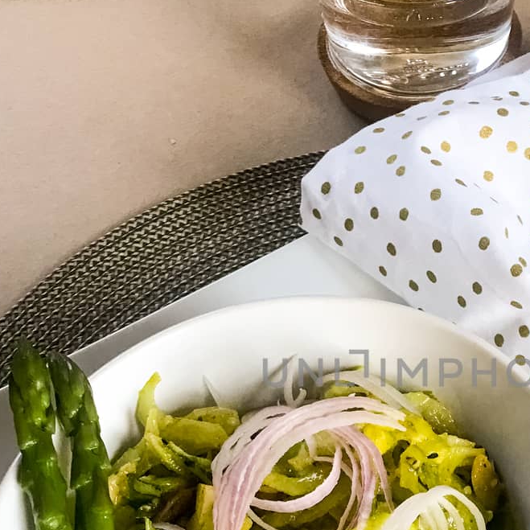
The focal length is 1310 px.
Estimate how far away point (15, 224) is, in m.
0.488
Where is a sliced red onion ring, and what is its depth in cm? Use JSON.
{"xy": [264, 456], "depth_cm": 36.4}
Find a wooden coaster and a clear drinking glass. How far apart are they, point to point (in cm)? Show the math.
Wooden coaster: at (380, 100), depth ≈ 49.1 cm
Clear drinking glass: at (433, 7), depth ≈ 46.9 cm
Gap across the image ≈ 3.5 cm
Depth gap = 49.1 − 46.9 = 2.2 cm
Straight-line distance = √(gap across the image² + depth gap²) = √(3.5² + 2.2²) = 4.1 cm
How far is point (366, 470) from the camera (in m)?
0.367
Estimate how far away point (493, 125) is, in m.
0.426
